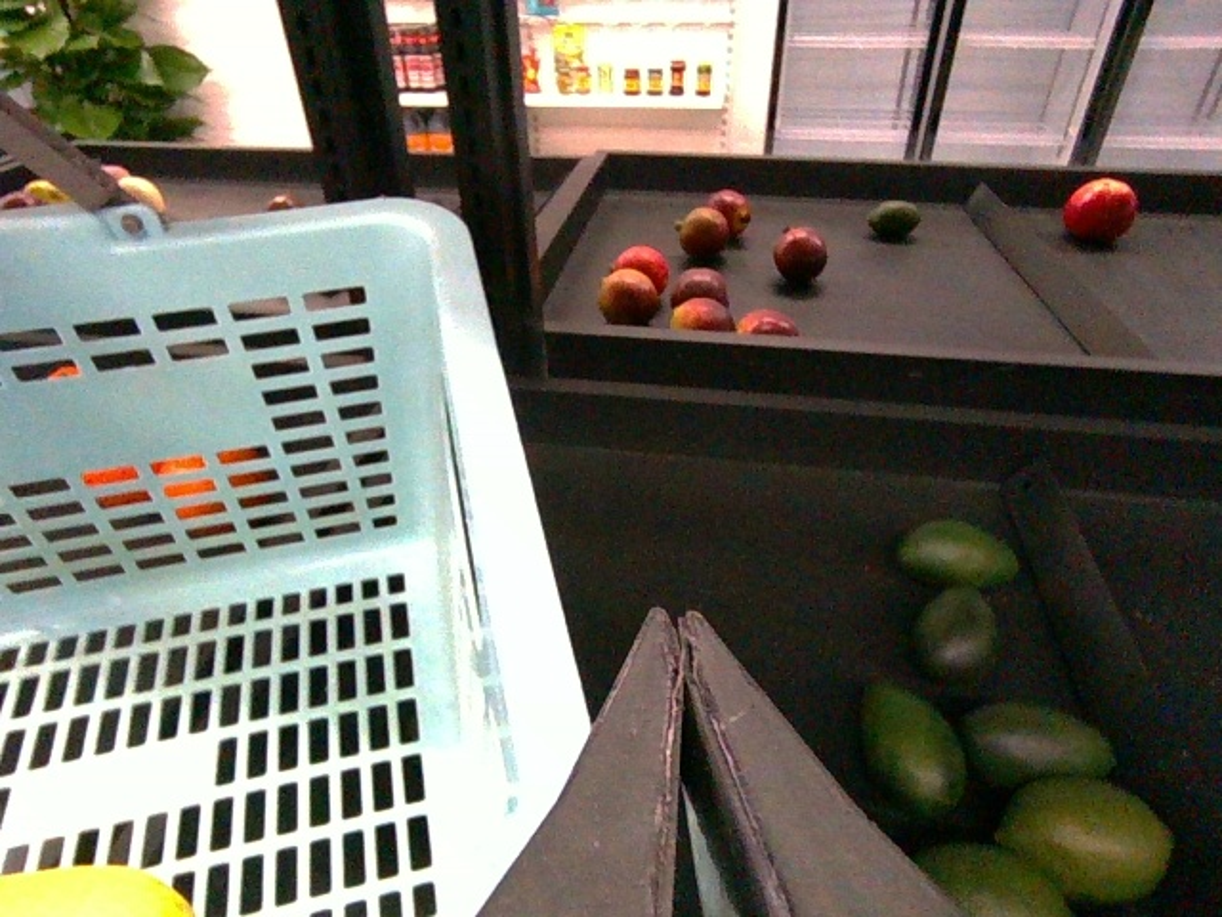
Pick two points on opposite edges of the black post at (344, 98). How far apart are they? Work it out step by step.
Actual size ≈ 8.8 cm
Endpoints: (304, 105), (397, 90)
Size in the image = √((397 − 304)² + (105 − 90)²) = 94 px
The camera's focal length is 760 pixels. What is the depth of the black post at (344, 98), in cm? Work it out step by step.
Distance from the camera = focal length × actual size ÷ size in the image = 760 × 8.8 ÷ 94 = 71.1 cm
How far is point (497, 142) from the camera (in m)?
0.69
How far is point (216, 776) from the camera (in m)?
0.34
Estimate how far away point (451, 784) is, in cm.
32.9
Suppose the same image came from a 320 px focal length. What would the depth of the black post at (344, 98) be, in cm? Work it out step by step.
Distance from the camera = focal length × actual size ÷ size in the image = 320 × 8.8 ÷ 94 = 30.0 cm
